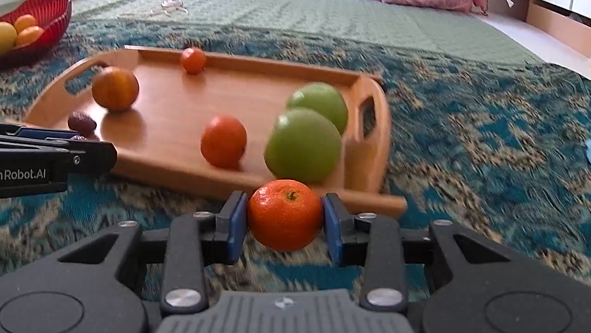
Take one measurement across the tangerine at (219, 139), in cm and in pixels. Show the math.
Actual size ≈ 3.5 cm
Endpoints: (202, 135), (245, 147)
Size in the image = √((245 − 202)² + (147 − 135)²) = 45 px
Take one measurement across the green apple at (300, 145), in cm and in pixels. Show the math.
Actual size ≈ 5.1 cm
Endpoints: (269, 135), (339, 159)
Size in the image = √((339 − 269)² + (159 − 135)²) = 74 px
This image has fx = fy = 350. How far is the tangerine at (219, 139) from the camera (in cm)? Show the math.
Depth = focal length × actual size / size in the image = 350 × 3.5 / 45 = 27.2 cm
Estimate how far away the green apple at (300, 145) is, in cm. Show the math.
Depth = focal length × actual size / size in the image = 350 × 5.1 / 74 = 24.1 cm
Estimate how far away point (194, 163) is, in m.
0.280
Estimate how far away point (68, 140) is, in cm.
16.1
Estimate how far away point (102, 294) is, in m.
0.053
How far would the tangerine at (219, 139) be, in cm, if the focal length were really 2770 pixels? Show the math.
Depth = focal length × actual size / size in the image = 2770 × 3.5 / 45 = 215.4 cm
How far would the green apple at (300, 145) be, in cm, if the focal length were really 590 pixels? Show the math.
Depth = focal length × actual size / size in the image = 590 × 5.1 / 74 = 40.7 cm
